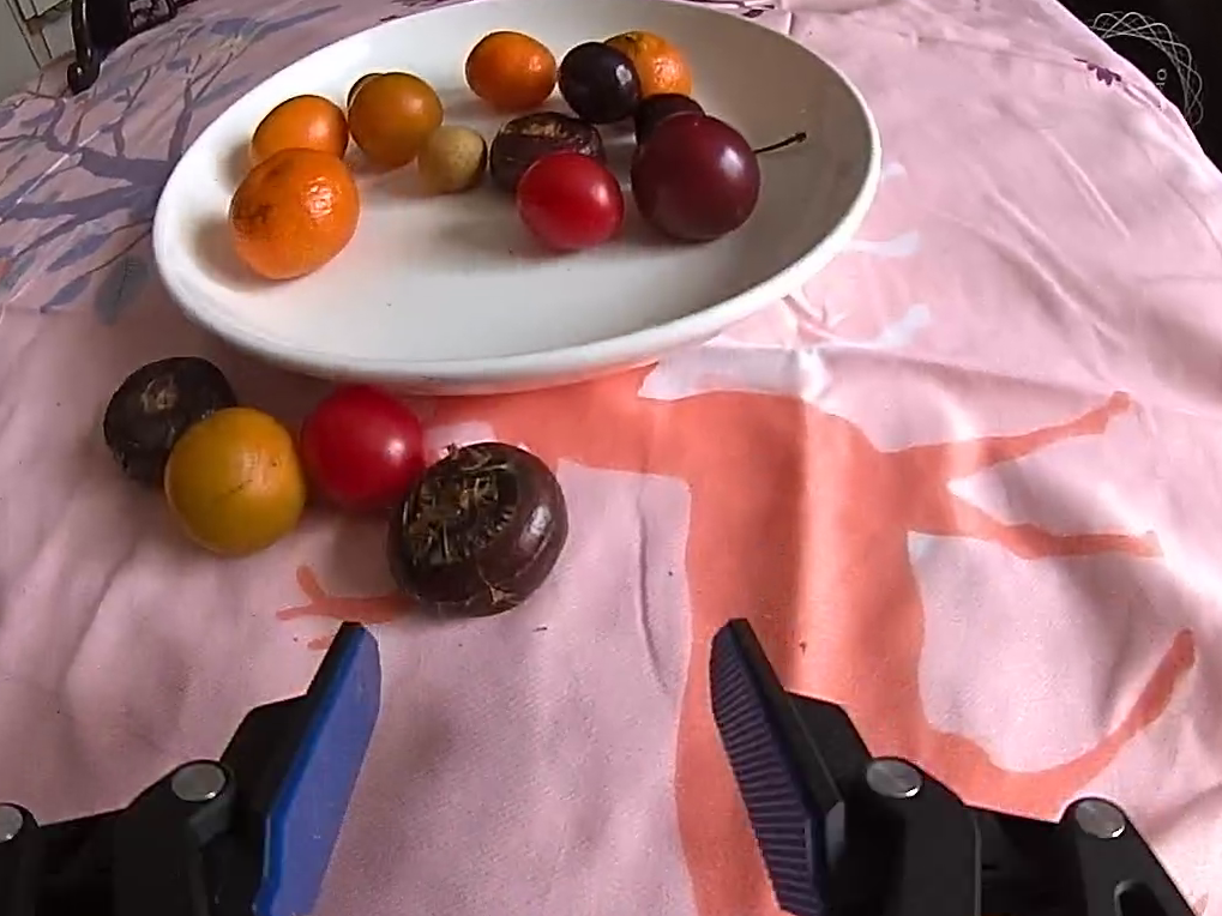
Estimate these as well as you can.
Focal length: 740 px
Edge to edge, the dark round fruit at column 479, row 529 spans 3.7 cm.
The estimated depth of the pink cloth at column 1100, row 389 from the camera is 17.5 cm.
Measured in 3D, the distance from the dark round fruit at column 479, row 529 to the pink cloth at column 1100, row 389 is 18.4 cm.
